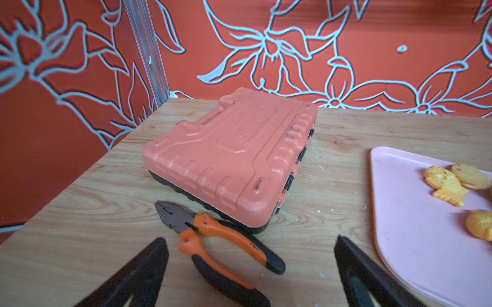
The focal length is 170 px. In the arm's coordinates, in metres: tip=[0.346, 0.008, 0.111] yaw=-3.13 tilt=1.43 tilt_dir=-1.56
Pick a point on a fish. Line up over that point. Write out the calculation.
Fish: pixel (447, 186)
Going straight down, the gripper lands at: (248, 300)
Offset right in the picture ≈ 0.277 m
Offset up in the picture ≈ 0.118 m
Picture right, in the arm's axes = (cos(yaw), sin(yaw)) = (cos(-3.13), sin(-3.13)) = (-1.000, -0.012)
Picture up, in the arm's axes = (-sin(yaw), cos(yaw)) = (0.012, -1.000)
Move = offset right × picture right + offset up × picture up = 0.277 × (-1.000, -0.012) + 0.118 × (0.012, -1.000) = (-0.276, -0.121) m
Goal = tip + move = (0.346, 0.008) + (-0.276, -0.121) = (0.070, -0.113) m
Length of the move = √((-0.276)² + (-0.121)²) = 0.301 m
Lined up to begin with (within 0.02 m)? 0.301 ≥ 0.02, so no
